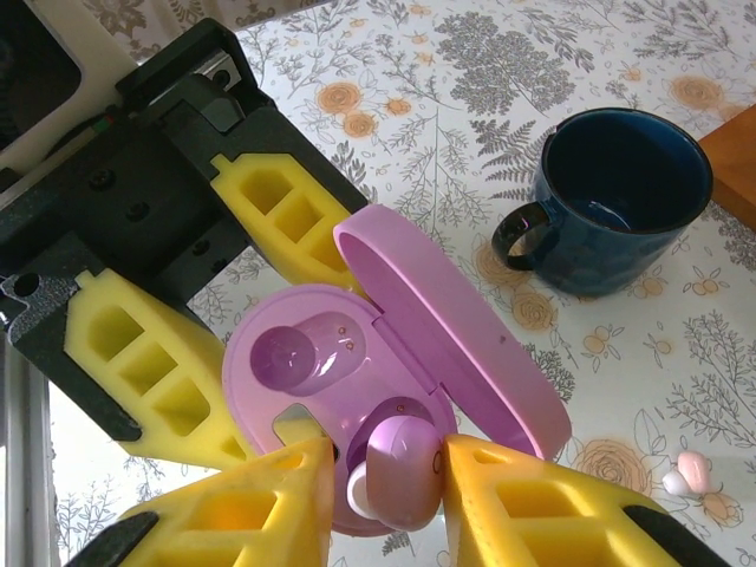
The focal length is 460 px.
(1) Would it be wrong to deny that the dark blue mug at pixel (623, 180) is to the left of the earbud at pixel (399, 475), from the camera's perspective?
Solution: No
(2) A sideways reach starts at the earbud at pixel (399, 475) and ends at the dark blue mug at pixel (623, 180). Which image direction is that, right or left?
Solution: Right
